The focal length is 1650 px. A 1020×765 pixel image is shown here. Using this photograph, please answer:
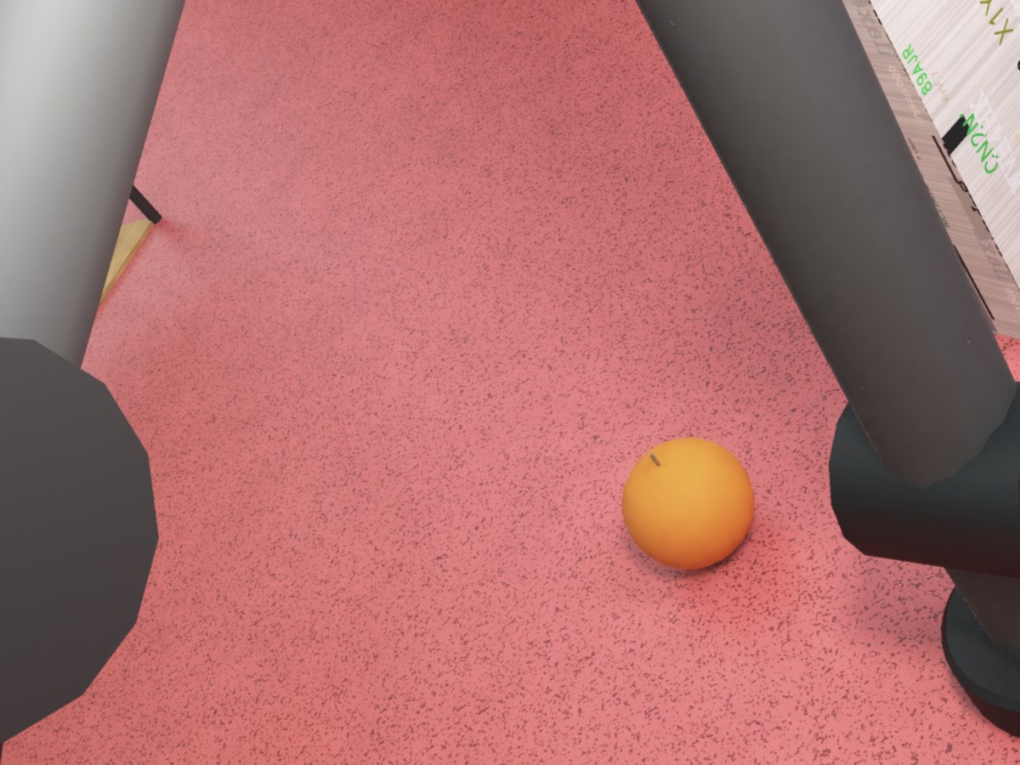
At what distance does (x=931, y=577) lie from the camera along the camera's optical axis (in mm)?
877

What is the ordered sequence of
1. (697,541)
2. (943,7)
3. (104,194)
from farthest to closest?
(697,541)
(943,7)
(104,194)

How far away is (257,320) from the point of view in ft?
4.918

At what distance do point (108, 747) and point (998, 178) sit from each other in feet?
2.371

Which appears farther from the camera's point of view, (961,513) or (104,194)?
(961,513)

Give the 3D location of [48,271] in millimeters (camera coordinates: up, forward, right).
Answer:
(24, 361, -101)

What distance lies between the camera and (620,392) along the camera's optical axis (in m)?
1.134

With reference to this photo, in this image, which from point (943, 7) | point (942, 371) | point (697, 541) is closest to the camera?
point (942, 371)

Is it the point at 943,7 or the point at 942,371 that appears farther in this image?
the point at 943,7

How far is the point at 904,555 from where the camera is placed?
0.729 metres

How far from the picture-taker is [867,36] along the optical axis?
82.7 cm

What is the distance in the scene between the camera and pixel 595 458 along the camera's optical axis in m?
1.099

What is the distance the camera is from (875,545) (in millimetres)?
732

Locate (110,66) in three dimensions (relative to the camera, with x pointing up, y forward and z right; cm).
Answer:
(7.1, 37.2, -9.0)

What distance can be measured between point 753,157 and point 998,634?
28.7 centimetres

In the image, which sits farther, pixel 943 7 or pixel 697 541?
pixel 697 541

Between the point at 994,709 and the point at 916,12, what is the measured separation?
13.40 inches

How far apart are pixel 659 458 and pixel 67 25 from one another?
0.625 meters

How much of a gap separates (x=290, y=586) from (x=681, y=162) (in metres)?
0.444

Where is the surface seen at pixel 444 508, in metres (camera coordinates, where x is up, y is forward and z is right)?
(-0.088, 1.152, -0.045)

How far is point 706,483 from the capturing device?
931mm

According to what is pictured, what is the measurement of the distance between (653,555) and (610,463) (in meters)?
0.143

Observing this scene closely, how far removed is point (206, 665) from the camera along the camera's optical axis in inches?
46.47
